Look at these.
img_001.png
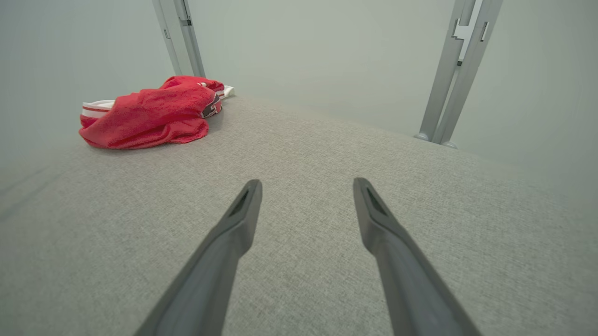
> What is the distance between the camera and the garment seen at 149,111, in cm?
30.5 centimeters.
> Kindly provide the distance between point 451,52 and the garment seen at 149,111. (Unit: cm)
59.0 centimeters or so.
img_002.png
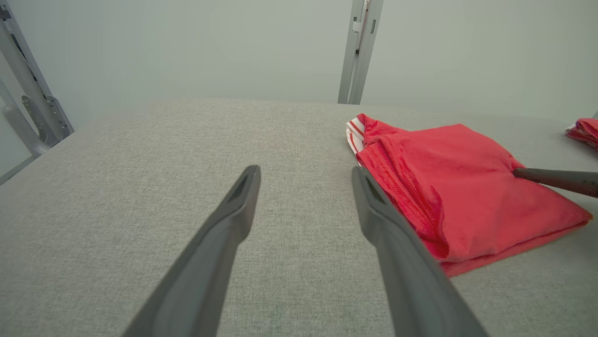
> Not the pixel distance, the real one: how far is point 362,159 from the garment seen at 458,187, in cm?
They're about 9.4 centimeters apart.
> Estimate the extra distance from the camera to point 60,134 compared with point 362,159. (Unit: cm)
About 60.0 centimeters further away.
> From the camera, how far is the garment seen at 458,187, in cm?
Somewhere near 21.8 centimeters.
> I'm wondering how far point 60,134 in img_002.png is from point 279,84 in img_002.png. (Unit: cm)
I get 87.5 centimeters.
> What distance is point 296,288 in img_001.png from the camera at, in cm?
That's 15.4 centimeters.
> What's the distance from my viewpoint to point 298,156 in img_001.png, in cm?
About 28.7 centimeters from the camera.
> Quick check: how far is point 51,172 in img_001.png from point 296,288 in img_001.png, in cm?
My estimate is 37.7 centimeters.
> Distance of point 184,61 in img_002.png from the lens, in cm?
Point 184,61 in img_002.png sits about 70.4 centimeters away.
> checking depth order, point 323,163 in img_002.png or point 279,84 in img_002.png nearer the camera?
It looks like point 323,163 in img_002.png is nearer.
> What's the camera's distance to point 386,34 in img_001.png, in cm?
55.7 centimeters, roughly.
